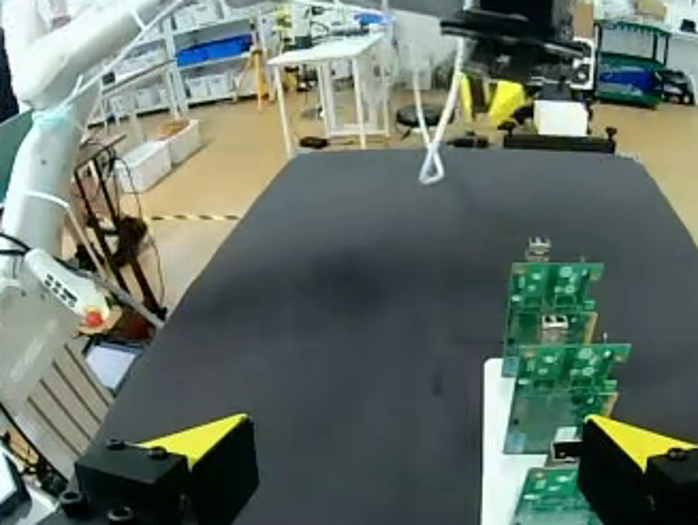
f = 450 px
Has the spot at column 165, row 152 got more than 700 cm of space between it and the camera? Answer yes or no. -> No
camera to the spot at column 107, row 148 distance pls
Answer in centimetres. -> Around 139.6 cm
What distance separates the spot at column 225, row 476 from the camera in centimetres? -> Around 9.4 cm
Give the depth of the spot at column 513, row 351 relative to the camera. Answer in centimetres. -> Around 33.6 cm
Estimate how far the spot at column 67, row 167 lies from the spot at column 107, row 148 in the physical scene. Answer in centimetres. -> Around 83.2 cm
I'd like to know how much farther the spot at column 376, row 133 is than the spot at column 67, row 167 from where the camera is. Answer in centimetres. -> Around 224.1 cm
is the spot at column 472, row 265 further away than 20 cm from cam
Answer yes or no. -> Yes
